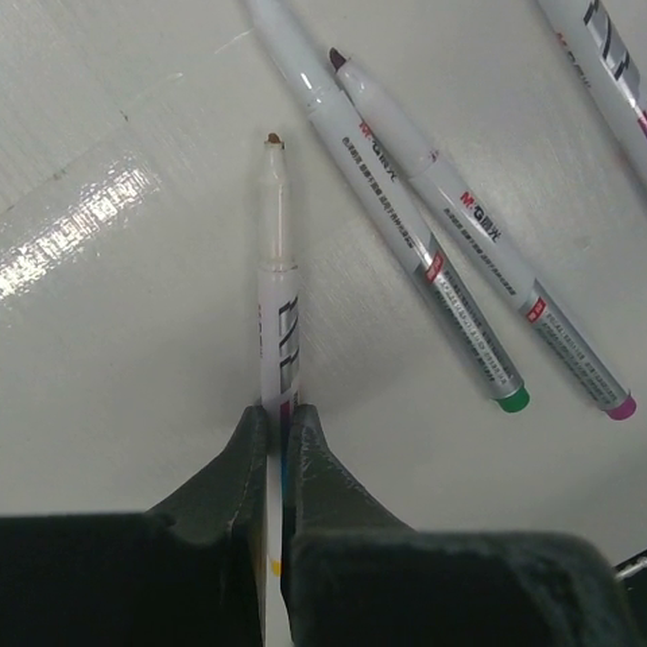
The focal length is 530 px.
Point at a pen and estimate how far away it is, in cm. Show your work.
Pixel: (433, 175)
Edge pixels: (461, 248), (496, 219)
Span in pixels = √((496 − 461)² + (248 − 219)²) = 45 px
Actual span ≈ 1.1 cm
Distance from the camera = focal length × actual span / span in pixels = 530 × 1.1 / 45 = 13.0 cm
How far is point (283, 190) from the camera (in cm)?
12.1
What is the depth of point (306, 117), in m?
0.119
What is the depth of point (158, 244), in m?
0.127
